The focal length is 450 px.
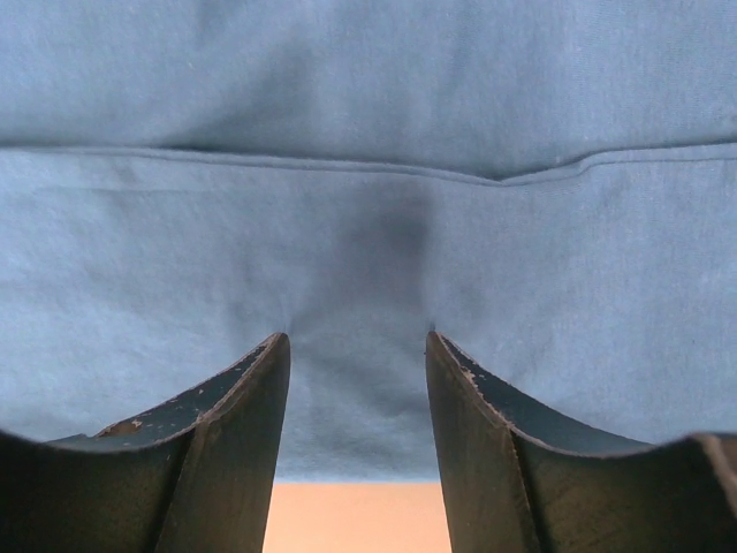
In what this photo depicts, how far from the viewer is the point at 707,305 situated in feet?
0.495

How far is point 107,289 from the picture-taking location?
0.484 ft

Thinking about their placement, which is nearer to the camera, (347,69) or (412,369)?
(347,69)

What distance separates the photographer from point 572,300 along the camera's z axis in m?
0.151

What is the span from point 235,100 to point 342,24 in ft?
0.126

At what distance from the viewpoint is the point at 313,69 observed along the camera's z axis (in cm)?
13.2

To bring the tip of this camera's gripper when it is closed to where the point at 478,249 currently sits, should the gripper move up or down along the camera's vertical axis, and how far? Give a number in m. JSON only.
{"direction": "up", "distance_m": 0.030}

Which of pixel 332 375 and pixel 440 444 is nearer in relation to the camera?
pixel 440 444

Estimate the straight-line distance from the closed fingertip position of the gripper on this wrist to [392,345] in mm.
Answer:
13

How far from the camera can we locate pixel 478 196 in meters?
0.141

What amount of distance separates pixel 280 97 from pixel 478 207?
69 millimetres

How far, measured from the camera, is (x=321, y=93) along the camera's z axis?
134mm

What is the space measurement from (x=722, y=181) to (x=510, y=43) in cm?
7.7

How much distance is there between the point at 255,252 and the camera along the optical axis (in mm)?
146

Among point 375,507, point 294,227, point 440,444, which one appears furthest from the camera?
point 375,507

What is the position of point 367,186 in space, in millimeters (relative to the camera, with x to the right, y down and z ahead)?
(0, -29, 140)

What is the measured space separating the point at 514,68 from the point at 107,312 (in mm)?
151

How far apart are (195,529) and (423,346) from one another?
0.100 meters

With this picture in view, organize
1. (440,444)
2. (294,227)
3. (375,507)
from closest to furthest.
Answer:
(440,444), (294,227), (375,507)

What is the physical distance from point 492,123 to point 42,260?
0.149m

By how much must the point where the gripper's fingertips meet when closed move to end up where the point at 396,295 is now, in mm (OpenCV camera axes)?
(13, -15, 1)

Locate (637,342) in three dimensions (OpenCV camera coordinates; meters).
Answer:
(0.093, 0.022, 0.155)

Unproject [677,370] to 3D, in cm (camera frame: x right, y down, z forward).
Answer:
(10.9, 3.2, 15.7)

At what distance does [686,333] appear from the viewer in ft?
0.504

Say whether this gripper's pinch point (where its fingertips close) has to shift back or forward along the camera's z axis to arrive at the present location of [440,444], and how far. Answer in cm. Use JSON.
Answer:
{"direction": "back", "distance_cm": 2.7}

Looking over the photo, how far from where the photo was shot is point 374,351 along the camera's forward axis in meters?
0.155

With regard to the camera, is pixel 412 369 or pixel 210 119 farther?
pixel 412 369
